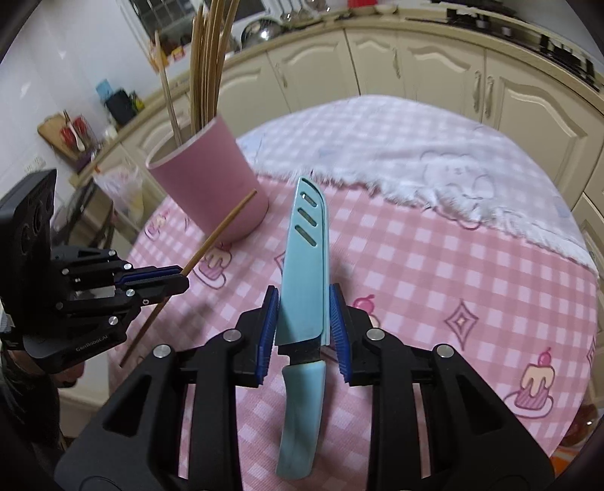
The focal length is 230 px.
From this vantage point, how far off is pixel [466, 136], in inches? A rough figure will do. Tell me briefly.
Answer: Pixel [466, 136] is at a depth of 8 in.
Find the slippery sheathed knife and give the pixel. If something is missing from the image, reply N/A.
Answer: [306, 272]
